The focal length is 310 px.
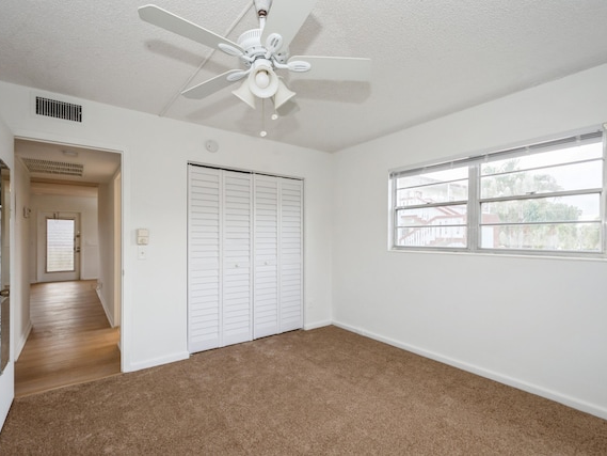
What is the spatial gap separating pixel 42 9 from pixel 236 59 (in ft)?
3.43

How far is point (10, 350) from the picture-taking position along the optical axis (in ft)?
7.95

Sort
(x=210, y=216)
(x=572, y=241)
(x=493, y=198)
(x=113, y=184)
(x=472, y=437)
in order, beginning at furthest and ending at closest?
(x=113, y=184) → (x=210, y=216) → (x=493, y=198) → (x=572, y=241) → (x=472, y=437)

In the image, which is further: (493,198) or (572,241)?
(493,198)

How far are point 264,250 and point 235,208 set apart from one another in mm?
640

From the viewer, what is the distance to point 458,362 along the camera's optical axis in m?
3.02

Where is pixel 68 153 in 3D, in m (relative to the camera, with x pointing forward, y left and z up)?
(3.73, 2.76, 0.88)

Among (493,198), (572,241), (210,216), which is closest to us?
(572,241)

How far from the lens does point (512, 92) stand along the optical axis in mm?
2621

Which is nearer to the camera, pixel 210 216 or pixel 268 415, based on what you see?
pixel 268 415

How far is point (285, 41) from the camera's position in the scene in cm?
143

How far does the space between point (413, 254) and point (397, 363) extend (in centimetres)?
114

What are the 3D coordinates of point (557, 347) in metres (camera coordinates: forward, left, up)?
(2.40, -1.97, -0.93)

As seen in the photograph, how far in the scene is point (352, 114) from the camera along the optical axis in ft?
10.2

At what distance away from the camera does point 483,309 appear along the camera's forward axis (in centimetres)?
284

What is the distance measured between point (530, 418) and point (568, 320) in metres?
0.77

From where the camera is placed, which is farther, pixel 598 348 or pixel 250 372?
pixel 250 372

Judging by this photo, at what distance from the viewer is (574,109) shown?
91.8 inches

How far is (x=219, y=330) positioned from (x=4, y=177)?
231 centimetres

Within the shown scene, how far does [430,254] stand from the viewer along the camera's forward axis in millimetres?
3281

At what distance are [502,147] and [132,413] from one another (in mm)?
3663

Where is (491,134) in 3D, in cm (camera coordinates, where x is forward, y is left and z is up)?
(279, -169, 84)

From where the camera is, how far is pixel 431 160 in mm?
3276
